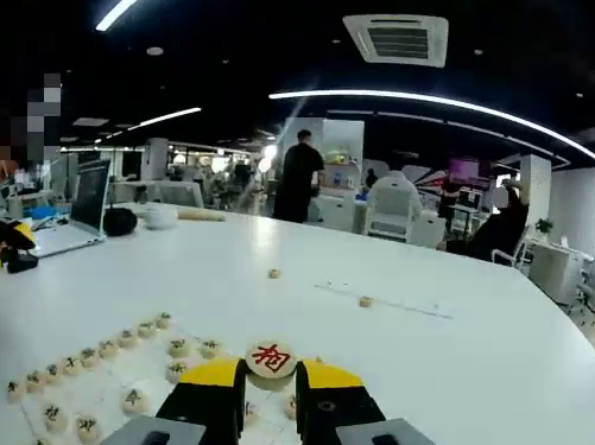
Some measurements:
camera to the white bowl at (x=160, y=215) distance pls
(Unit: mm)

About 840 millimetres.

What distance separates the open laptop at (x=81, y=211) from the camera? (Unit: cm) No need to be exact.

About 66 centimetres.

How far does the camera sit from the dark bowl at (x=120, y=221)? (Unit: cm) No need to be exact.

About 69 centimetres.

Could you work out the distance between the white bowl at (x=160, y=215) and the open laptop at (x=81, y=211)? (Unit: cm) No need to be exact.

About 32 centimetres.

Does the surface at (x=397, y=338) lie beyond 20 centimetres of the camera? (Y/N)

Y.

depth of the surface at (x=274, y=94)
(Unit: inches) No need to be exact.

About 164 inches.

